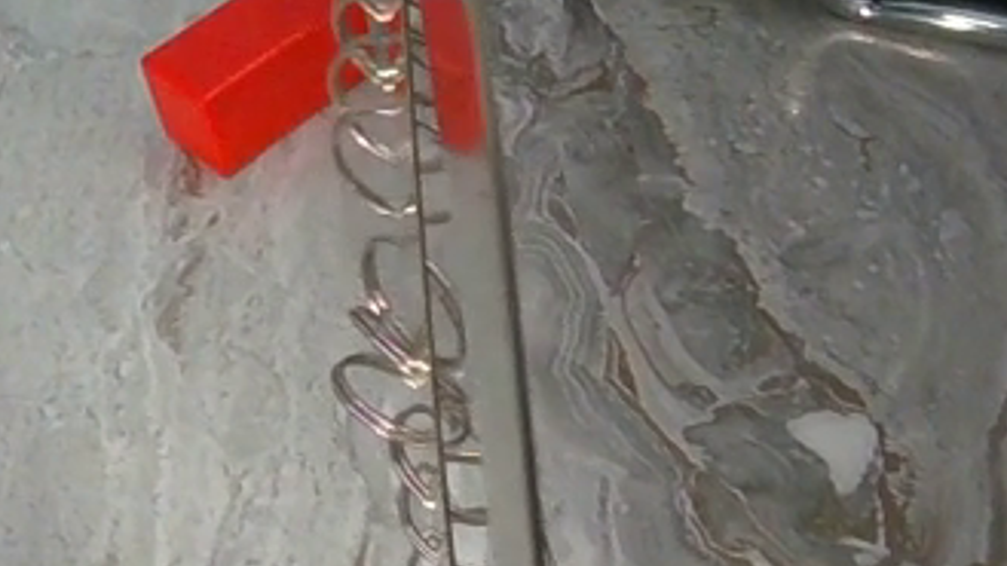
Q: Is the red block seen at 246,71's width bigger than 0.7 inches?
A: yes
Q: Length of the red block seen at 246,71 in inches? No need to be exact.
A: 2
